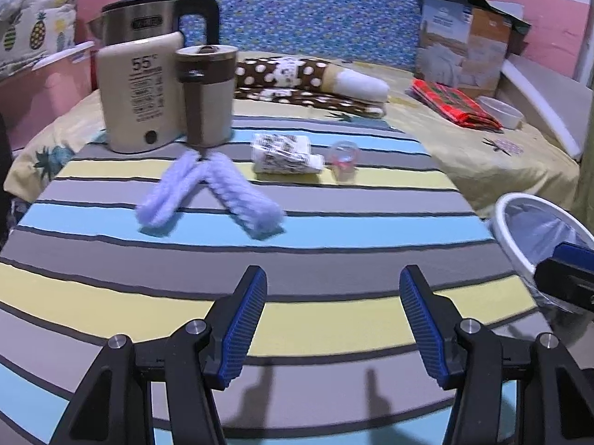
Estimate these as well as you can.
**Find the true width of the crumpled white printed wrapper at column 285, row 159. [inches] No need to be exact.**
3

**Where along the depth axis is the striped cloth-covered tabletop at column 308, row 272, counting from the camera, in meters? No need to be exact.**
0.23

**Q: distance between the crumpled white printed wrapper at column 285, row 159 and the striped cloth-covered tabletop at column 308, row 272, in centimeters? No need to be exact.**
14

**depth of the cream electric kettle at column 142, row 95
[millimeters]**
294

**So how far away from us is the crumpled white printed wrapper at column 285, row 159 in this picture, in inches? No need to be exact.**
12

